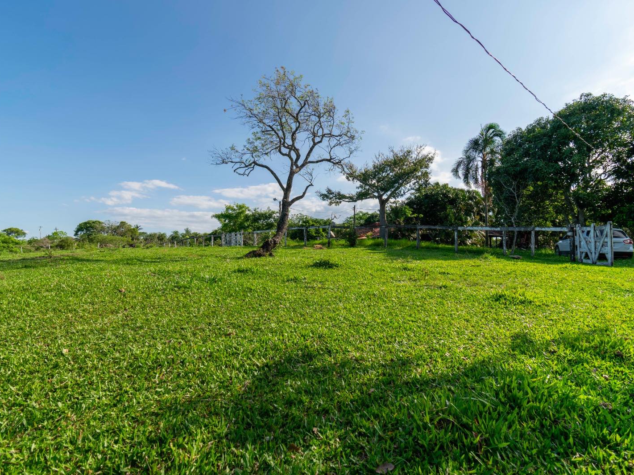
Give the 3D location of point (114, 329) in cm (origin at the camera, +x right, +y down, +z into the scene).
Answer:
(-281, 127, 366)

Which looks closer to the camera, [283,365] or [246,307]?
[283,365]

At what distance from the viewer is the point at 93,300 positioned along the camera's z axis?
15.5 ft

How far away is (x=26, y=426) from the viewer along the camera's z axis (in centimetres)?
194

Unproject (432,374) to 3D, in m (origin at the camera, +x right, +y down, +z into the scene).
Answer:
(1.06, 1.28, 2.57)

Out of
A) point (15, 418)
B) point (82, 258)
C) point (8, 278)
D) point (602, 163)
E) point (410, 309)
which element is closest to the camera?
point (15, 418)

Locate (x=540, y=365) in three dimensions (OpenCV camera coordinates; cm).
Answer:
(211, 122, 265)

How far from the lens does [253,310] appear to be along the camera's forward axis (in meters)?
4.53

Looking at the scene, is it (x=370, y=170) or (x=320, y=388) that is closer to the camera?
(x=320, y=388)

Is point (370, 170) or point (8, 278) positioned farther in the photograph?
point (370, 170)

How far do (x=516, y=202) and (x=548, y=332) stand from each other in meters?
17.6

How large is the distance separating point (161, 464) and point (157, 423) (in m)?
0.42

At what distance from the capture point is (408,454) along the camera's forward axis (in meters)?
1.70

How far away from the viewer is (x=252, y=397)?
2.35m

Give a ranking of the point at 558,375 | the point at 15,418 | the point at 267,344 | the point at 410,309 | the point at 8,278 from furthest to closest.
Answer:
the point at 8,278
the point at 410,309
the point at 267,344
the point at 558,375
the point at 15,418

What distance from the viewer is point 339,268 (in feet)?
27.6

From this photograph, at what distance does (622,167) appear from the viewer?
15.5m

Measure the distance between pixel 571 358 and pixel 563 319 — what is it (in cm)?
157

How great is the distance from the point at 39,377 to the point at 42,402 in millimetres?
482

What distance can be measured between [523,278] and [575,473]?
681 centimetres

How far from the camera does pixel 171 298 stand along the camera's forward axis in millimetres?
4981

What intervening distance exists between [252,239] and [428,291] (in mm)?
23516

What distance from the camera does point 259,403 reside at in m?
2.25
